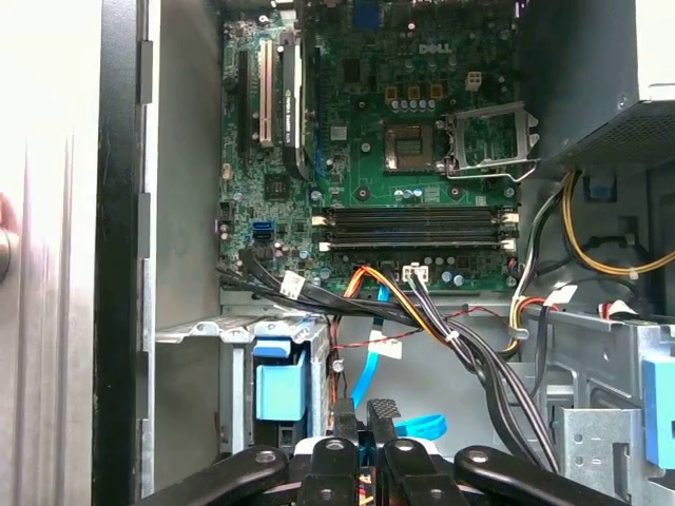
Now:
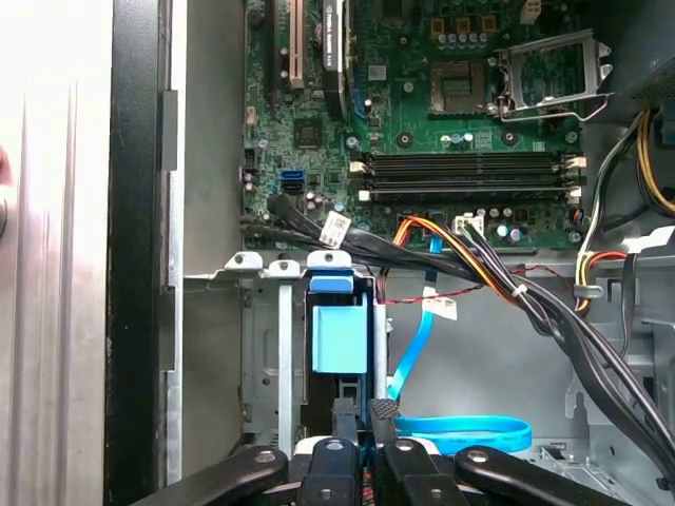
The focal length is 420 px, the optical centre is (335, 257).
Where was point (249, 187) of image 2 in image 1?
[224, 236]
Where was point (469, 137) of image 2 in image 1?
[419, 193]
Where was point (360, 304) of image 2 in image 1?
[297, 363]
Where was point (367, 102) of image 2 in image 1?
[328, 162]
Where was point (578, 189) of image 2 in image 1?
[510, 242]
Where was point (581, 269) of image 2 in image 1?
[514, 312]
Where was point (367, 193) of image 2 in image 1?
[327, 245]
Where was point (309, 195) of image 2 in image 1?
[277, 244]
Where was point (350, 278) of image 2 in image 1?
[288, 344]
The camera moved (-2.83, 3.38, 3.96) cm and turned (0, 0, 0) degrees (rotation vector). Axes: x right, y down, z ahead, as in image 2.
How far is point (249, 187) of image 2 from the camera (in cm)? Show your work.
Match in image 1: (224, 236)
Lens distortion: small
With the camera's turn undone = (224, 236) rotated by (0, 0, 0) degrees = (224, 236)
Shift in y = 236 - 187 = 49 px
Pixels from centre = 236 - 257 = -21 px
Depth = (focal length * move down - pixels from centre * move ahead) / shift = (420 * 3.38 - (-21) * 3.96) / 49 = (1419.6 - (-83.16)) / 49 = 1502.76 / 49 = 30.7 cm
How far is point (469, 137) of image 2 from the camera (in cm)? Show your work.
Match in image 1: (419, 193)
Lens distortion: small
With the camera's turn undone = (419, 193) rotated by (0, 0, 0) degrees = (419, 193)
Shift in y = 193 - 137 = 56 px
Pixels from centre = 193 - 257 = -64 px
Depth = (focal length * move down - pixels from centre * move ahead) / shift = (420 * 3.38 - (-64) * 3.96) / 56 = (1419.6 - (-253.44)) / 56 = 1673.04 / 56 = 29.9 cm
